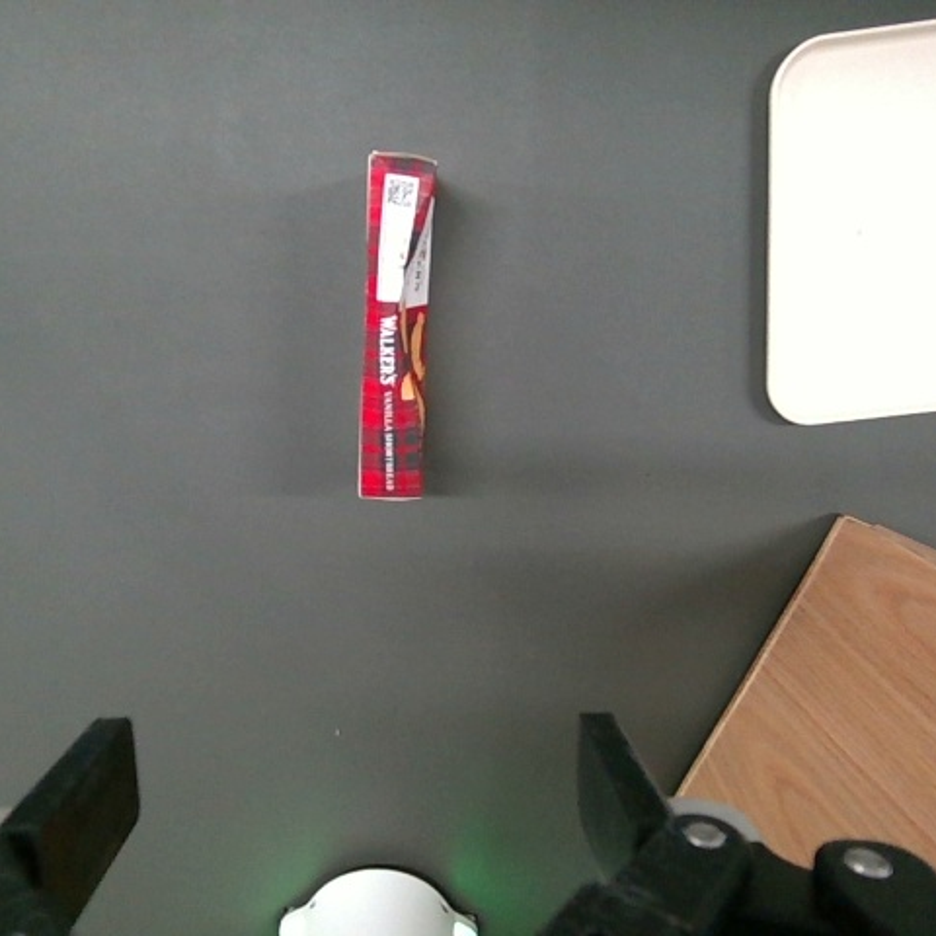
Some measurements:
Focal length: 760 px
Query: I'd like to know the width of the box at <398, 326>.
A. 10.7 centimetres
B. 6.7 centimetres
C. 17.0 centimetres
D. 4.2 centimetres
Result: D
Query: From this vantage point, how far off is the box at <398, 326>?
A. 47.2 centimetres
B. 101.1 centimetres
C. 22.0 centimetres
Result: A
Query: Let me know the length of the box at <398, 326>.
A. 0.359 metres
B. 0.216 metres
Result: B
